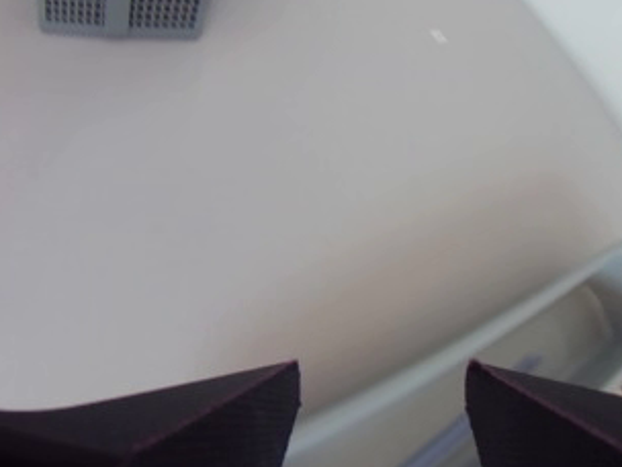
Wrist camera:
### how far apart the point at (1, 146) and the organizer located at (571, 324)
46.0 cm.

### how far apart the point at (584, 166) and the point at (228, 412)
51.2 cm.

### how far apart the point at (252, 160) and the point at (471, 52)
31.8 cm.

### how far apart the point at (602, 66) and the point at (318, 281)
56.3 cm.

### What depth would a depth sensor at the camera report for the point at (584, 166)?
46.1 cm.

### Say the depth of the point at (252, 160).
31.9 cm.

